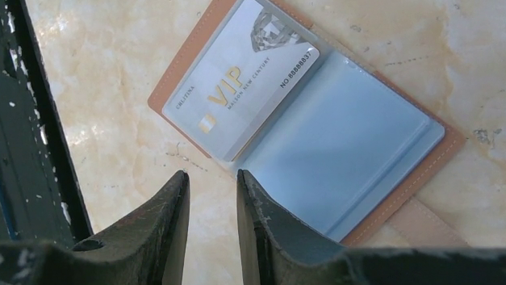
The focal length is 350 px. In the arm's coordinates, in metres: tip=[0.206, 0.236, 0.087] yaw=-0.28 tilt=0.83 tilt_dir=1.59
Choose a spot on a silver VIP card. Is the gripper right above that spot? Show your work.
Silver VIP card: at (243, 71)
Where the gripper would land: (248, 155)
Error right in the image ≈ -0.003 m
Error up in the image ≈ 0.049 m
Image right, in the arm's axes = (cos(yaw), sin(yaw)) = (cos(-0.28), sin(-0.28)) = (0.961, -0.276)
Image up, in the arm's axes = (-sin(yaw), cos(yaw)) = (0.276, 0.961)
Move = error right × image right + error up × image up = -0.003 × (0.961, -0.276) + 0.049 × (0.276, 0.961) = (0.011, 0.048) m
Target = tip + move = (0.206, 0.236) + (0.011, 0.048) = (0.217, 0.284) m
Length of the move = √(0.011² + 0.048²) = 0.049 m
Lined up (within 0.02 m)? 0.049 ≥ 0.02, so no
